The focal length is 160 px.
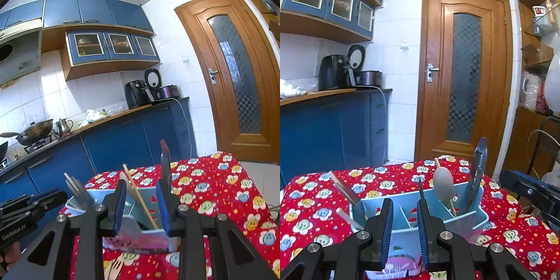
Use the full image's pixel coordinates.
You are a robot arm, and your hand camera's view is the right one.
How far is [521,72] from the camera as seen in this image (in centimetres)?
115.6

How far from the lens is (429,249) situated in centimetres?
6.6

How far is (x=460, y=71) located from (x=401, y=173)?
4.083 ft

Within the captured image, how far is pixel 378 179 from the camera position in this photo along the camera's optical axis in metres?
0.412

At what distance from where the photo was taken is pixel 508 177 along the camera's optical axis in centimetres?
15.1

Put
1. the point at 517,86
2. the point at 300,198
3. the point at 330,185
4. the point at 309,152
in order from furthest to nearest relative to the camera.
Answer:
the point at 517,86 → the point at 309,152 → the point at 330,185 → the point at 300,198

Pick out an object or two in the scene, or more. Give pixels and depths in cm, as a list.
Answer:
- worktop [309,207]: 26.6 cm
- spoon [443,185]: 21.1 cm

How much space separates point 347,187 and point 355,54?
1532 millimetres

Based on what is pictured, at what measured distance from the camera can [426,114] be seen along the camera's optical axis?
1.539m

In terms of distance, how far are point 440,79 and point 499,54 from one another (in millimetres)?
623

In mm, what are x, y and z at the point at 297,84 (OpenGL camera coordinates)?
(-907, 466, -944)

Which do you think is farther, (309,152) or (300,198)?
(309,152)

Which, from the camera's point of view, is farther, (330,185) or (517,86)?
(517,86)

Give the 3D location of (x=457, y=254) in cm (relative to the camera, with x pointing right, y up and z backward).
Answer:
(1.8, -4.9, -5.8)

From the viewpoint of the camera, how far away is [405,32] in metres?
1.342

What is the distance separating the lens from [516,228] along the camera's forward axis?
0.872 feet

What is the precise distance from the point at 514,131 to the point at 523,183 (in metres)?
1.369

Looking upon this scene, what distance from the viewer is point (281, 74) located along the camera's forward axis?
0.775m
